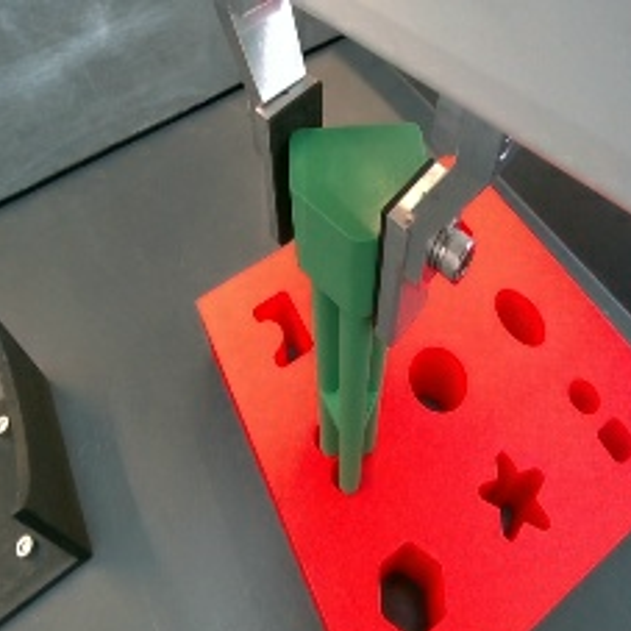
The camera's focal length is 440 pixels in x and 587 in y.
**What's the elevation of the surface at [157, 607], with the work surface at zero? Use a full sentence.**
Measured up from the work surface, the surface at [157, 607] is at 0.000 m.

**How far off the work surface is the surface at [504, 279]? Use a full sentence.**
Measured up from the work surface, the surface at [504, 279] is at 0.050 m.

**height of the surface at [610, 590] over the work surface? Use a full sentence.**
The surface at [610, 590] is 0.000 m above the work surface.

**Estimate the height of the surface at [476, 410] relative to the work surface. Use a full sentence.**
Relative to the work surface, the height of the surface at [476, 410] is 0.050 m.

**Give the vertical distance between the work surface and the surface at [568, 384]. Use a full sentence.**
Measured up from the work surface, the surface at [568, 384] is at 0.049 m.

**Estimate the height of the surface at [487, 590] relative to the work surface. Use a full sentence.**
The surface at [487, 590] is 0.050 m above the work surface.

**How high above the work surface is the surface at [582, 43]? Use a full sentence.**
Relative to the work surface, the height of the surface at [582, 43] is 0.248 m.

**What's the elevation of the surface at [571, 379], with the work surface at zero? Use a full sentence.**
Relative to the work surface, the height of the surface at [571, 379] is 0.049 m.

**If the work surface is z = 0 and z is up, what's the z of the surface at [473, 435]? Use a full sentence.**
Relative to the work surface, the height of the surface at [473, 435] is 0.049 m.

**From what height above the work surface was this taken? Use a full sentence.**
The lens's height over the work surface is 0.281 m.

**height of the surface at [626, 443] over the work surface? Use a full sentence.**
Measured up from the work surface, the surface at [626, 443] is at 0.044 m.

